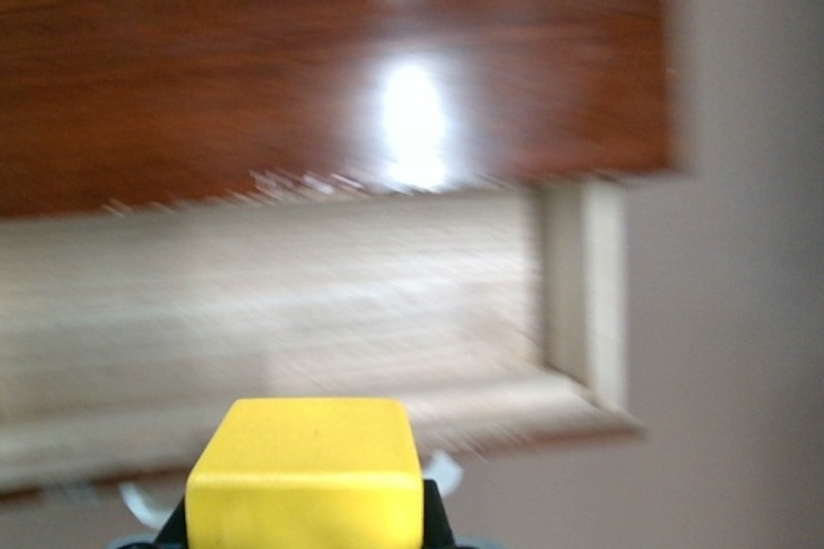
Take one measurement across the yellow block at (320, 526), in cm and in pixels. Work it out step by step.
True span ≈ 5.0 cm
Edge pixels: (187, 526), (421, 526)
Apparent span = 421 − 187 = 234 px
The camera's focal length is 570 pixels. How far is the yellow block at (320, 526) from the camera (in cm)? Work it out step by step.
Depth = focal length × true span ÷ apparent span = 570 × 5.0 ÷ 234 = 12.2 cm
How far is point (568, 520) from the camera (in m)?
0.495
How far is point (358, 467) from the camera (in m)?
0.125
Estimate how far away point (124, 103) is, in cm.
20.5
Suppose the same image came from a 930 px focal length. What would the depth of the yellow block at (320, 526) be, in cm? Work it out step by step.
Depth = focal length × true span ÷ apparent span = 930 × 5.0 ÷ 234 = 19.9 cm
